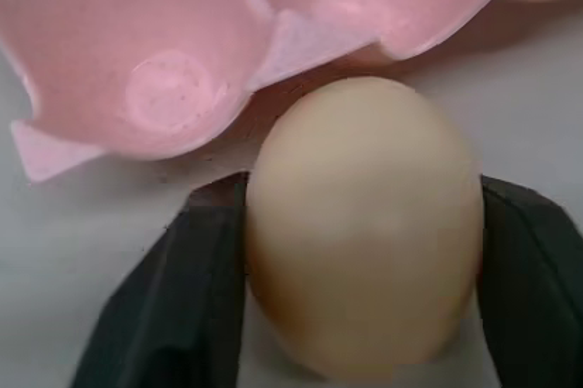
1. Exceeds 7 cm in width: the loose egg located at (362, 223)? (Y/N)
N
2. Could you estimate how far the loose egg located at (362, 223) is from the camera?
78 mm
